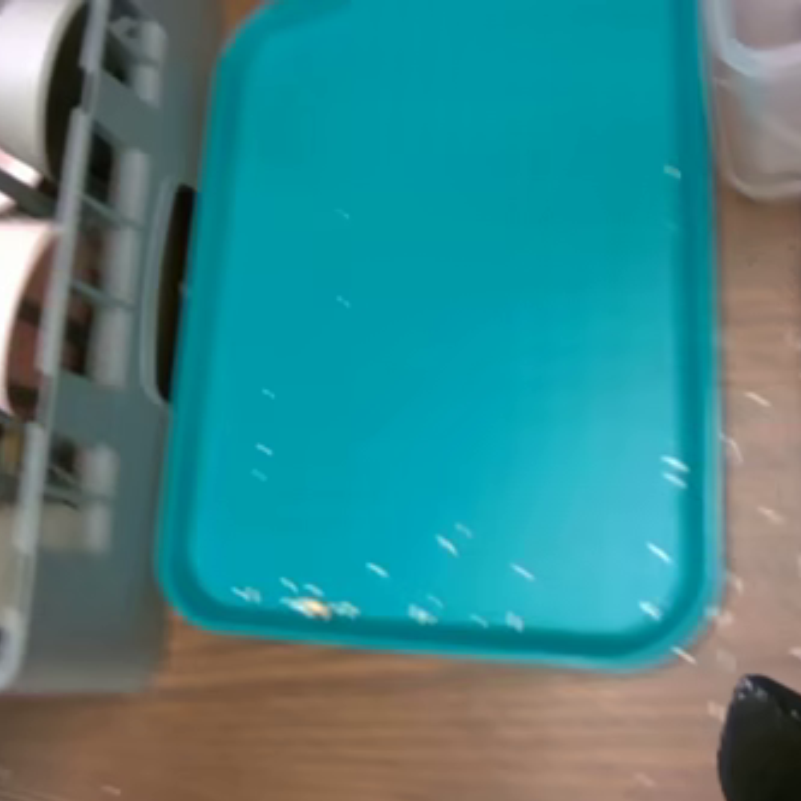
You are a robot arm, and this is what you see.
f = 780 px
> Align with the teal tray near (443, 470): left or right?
Right, that's it.
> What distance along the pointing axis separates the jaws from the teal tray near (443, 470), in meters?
0.29m from the fingertips.
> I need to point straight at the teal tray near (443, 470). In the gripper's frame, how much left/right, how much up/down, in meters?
Go 0.05m right and 0.12m down.
